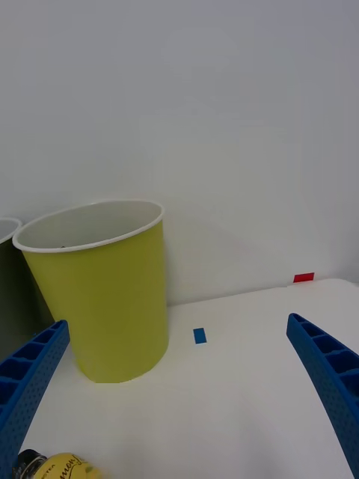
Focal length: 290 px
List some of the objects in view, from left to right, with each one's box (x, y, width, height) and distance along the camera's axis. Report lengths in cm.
dark green bin: [0, 218, 53, 143], 43.0 cm
yellow-green bin: [13, 200, 155, 182], 33.9 cm

